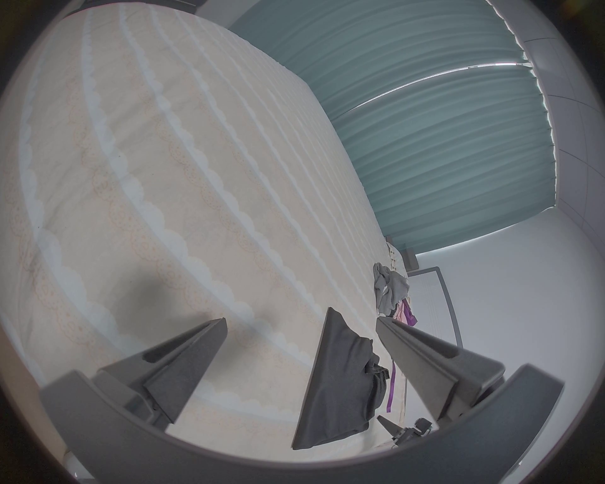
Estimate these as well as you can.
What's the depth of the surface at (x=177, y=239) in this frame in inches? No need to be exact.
4 inches
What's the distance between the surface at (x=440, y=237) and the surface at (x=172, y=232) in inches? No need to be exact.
86 inches
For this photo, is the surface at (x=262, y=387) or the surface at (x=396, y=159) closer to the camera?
the surface at (x=262, y=387)
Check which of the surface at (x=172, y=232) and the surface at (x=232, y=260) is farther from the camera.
the surface at (x=232, y=260)
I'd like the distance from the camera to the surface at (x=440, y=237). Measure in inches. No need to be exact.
59 inches
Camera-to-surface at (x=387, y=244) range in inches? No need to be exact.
58 inches
